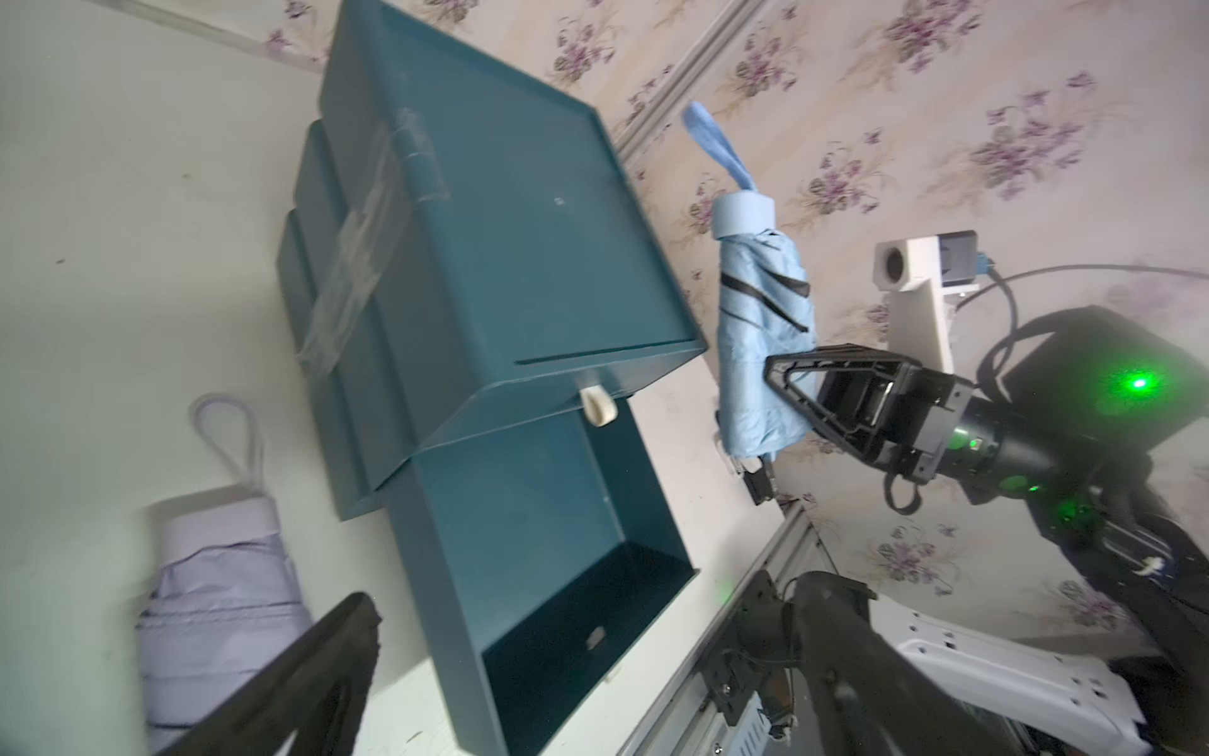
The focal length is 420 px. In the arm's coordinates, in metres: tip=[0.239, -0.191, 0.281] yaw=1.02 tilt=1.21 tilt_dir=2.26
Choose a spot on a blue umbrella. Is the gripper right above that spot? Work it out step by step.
Blue umbrella: pixel (766, 308)
Where the gripper would land: (315, 668)
Gap right in the picture ≈ 0.141 m
Gap up in the picture ≈ 0.172 m
Picture right, in the arm's axes = (cos(yaw), sin(yaw)) = (cos(1.02), sin(1.02)) = (0.523, 0.852)
Picture up, in the arm's axes = (-sin(yaw), cos(yaw)) = (-0.852, 0.523)
Move = gap right × picture right + gap up × picture up = 0.141 × (0.523, 0.852) + 0.172 × (-0.852, 0.523) = (-0.073, 0.210) m
New position = tip + move = (0.239, -0.191) + (-0.073, 0.210) = (0.166, 0.019) m
Distance to move = √((-0.073)² + 0.210²) = 0.222 m
Lined up (within 0.02 m)? 0.222 ≥ 0.02, so no
